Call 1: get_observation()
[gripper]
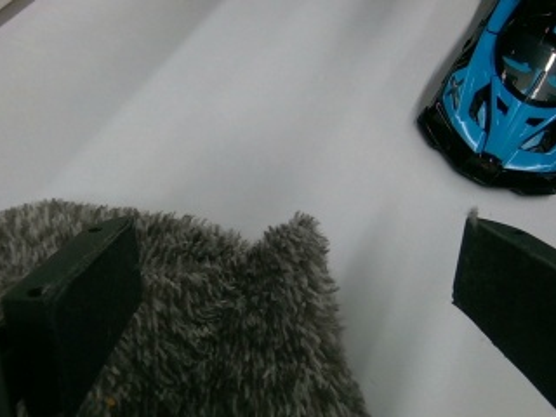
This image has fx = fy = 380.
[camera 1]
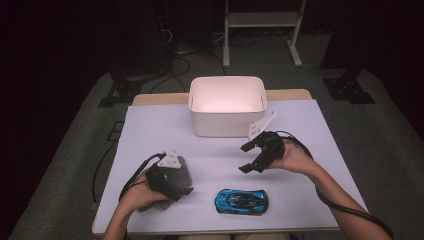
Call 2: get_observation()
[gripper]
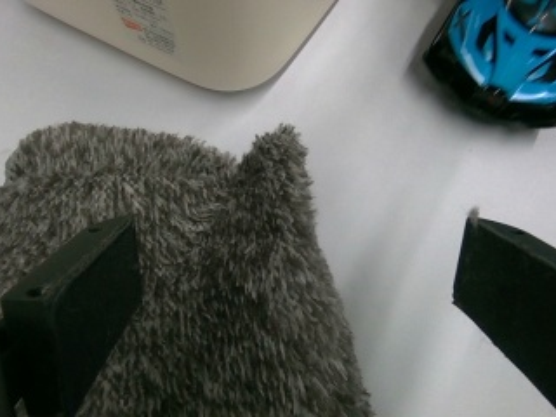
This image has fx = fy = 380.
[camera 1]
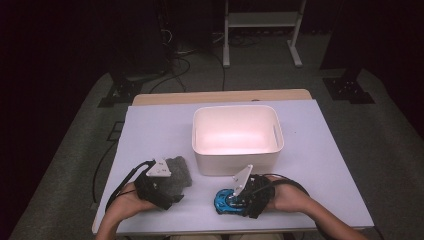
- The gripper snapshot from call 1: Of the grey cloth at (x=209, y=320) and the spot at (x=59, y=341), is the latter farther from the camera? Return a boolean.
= False
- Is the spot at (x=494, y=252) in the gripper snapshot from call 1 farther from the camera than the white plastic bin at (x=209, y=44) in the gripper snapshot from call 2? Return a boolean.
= False
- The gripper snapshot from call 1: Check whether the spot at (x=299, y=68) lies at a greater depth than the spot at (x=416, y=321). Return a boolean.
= True
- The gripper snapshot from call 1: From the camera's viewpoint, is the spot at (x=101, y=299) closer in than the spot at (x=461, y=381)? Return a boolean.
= True
